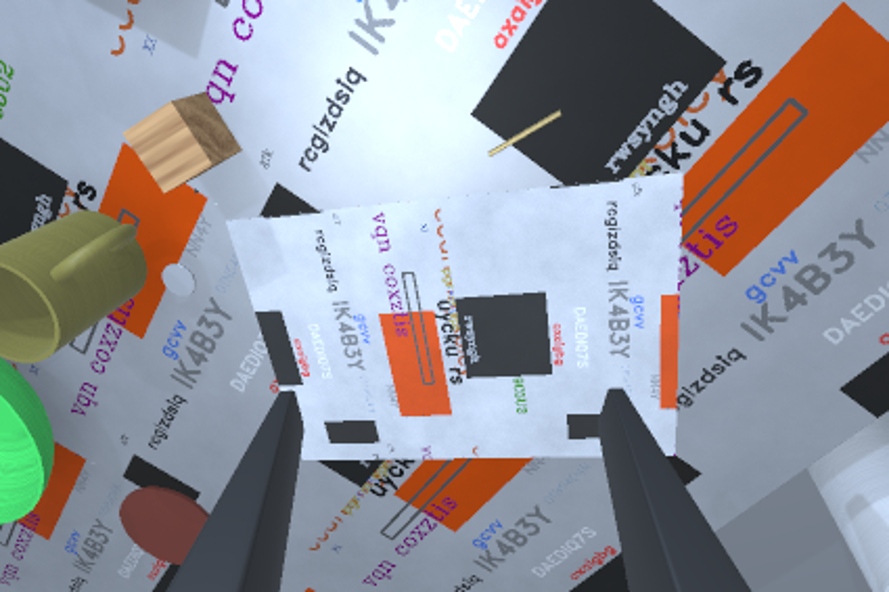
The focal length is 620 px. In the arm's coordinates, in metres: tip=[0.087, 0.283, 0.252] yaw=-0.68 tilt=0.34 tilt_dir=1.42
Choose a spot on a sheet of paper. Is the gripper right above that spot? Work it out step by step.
Sheet of paper: at (473, 319)
Where the gripper would land: (517, 150)
Error right in the image ≈ -0.023 m
Error up in the image ≈ -0.116 m
Image right, in the arm's axes = (cos(yaw), sin(yaw)) = (cos(-0.68), sin(-0.68)) = (0.778, -0.629)
Image up, in the arm's axes = (-sin(yaw), cos(yaw)) = (0.629, 0.778)
Move = error right * image right + error up * image up = -0.023 * (0.778, -0.629) + (-0.116) * (0.629, 0.778) = (-0.091, -0.076) m
Goal = tip + move = (0.087, 0.283) + (-0.091, -0.076) = (-0.004, 0.207) m
Length of the move = sqrt((-0.091)^2 + (-0.076)^2) = 0.119 m
Lined up (within 0.02 m)? 0.119 >= 0.02, so no
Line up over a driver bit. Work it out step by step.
Driver bit: at (523, 132)
Where the gripper would land: (517, 150)
Error right in the image ≈ 0.004 m
Error up in the image ≈ 0.011 m
Image right, in the arm's axes = (cos(yaw), sin(yaw)) = (cos(-0.68), sin(-0.68)) = (0.778, -0.629)
Image up, in the arm's axes = (-sin(yaw), cos(yaw)) = (0.629, 0.778)
Move = error right * image right + error up * image up = 0.004 * (0.778, -0.629) + 0.011 * (0.629, 0.778) = (0.010, 0.006) m
Goal = tip + move = (0.087, 0.283) + (0.010, 0.006) = (0.097, 0.289) m
Length of the move = sqrt(0.010^2 + 0.006^2) = 0.012 m
Already lined up (within 0.02 m)? 0.012 < 0.02, so yes
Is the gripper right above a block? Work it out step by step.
Block: at (183, 141)
Where the gripper would land: (517, 150)
Error right in the image ≈ -0.192 m
Error up in the image ≈ 0.007 m
Image right, in the arm's axes = (cos(yaw), sin(yaw)) = (cos(-0.68), sin(-0.68)) = (0.778, -0.629)
Image up, in the arm's axes = (-sin(yaw), cos(yaw)) = (0.629, 0.778)
Move = error right * image right + error up * image up = -0.192 * (0.778, -0.629) + 0.007 * (0.629, 0.778) = (-0.145, 0.126) m
Goal = tip + move = (0.087, 0.283) + (-0.145, 0.126) = (-0.058, 0.409) m
Length of the move = sqrt((-0.145)^2 + 0.126^2) = 0.192 m
Lined up (within 0.02 m)? 0.192 >= 0.02, so no
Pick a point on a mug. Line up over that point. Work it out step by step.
Mug: at (67, 293)
Where the gripper would land: (517, 150)
Error right in the image ≈ -0.265 m
Error up in the image ≈ -0.081 m
Image right, in the arm's axes = (cos(yaw), sin(yaw)) = (cos(-0.68), sin(-0.68)) = (0.778, -0.629)
Image up, in the arm's axes = (-sin(yaw), cos(yaw)) = (0.629, 0.778)
Move = error right * image right + error up * image up = -0.265 * (0.778, -0.629) + (-0.081) * (0.629, 0.778) = (-0.257, 0.104) m
Goal = tip + move = (0.087, 0.283) + (-0.257, 0.104) = (-0.170, 0.387) m
Length of the move = sqrt((-0.257)^2 + 0.104^2) = 0.277 m
Already lined up (within 0.02 m)? 0.277 >= 0.02, so no
